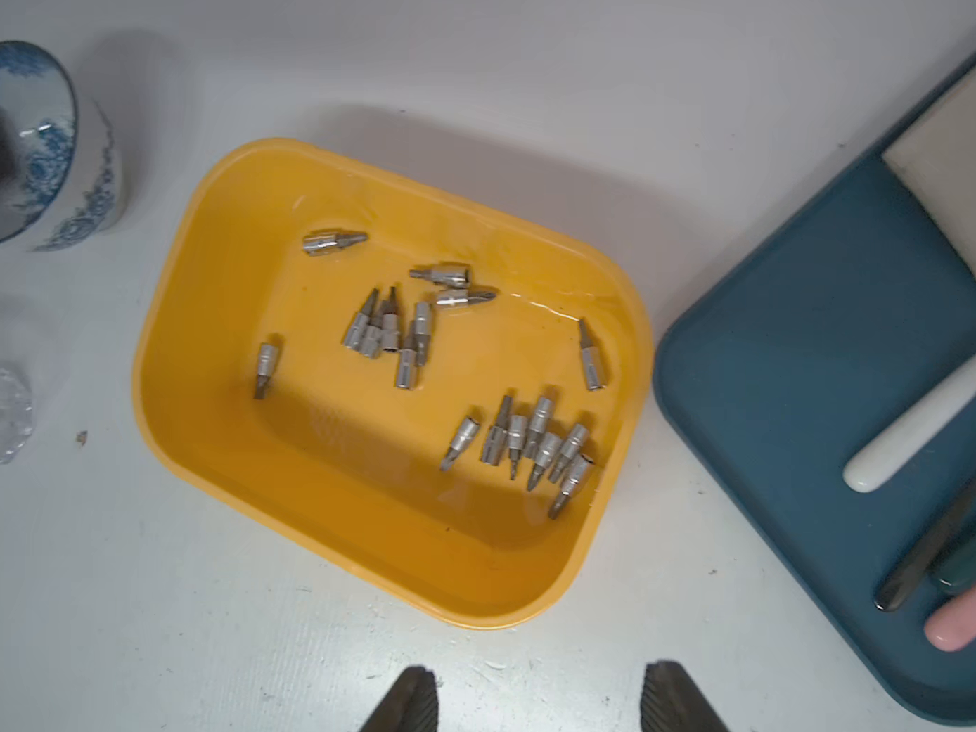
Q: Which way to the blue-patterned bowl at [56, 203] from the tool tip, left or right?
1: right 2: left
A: 2: left
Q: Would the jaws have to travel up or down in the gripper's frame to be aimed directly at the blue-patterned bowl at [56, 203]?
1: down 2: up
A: 2: up
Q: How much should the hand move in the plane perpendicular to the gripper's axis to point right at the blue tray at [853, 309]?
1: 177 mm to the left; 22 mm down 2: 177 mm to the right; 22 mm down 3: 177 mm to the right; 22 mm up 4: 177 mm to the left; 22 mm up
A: 3: 177 mm to the right; 22 mm up
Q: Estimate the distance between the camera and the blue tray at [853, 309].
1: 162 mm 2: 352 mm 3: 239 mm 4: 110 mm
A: 3: 239 mm
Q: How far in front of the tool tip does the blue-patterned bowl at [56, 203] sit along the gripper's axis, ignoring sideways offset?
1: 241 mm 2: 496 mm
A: 1: 241 mm
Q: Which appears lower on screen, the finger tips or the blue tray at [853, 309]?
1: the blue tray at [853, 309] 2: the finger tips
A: 2: the finger tips
